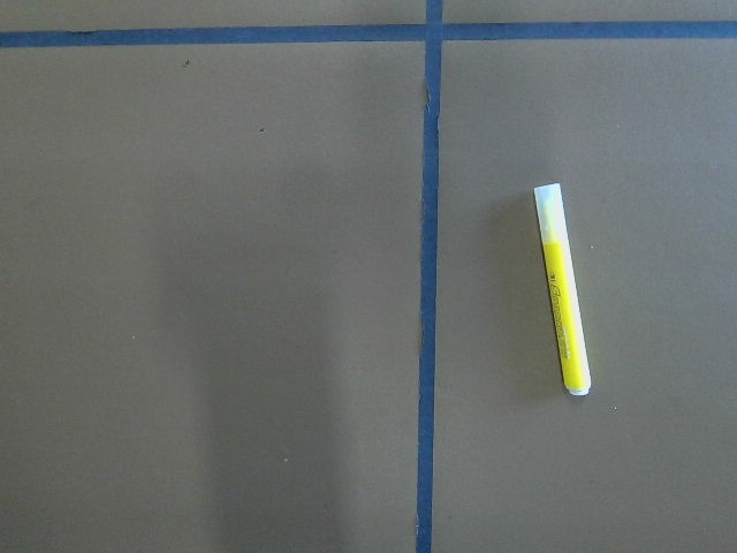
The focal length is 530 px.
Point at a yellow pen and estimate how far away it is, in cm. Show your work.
Location: (548, 198)
Endpoints: (546, 186), (579, 394)
Apparent span = sqrt((579 - 546)^2 + (394 - 186)^2) = 211 px
Actual span ≈ 13.3 cm
Depth = focal length * actual span / apparent span = 530 * 13.3 / 211 = 33.4 cm
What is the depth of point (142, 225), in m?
0.353
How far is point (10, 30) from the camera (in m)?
0.350
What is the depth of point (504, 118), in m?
0.335
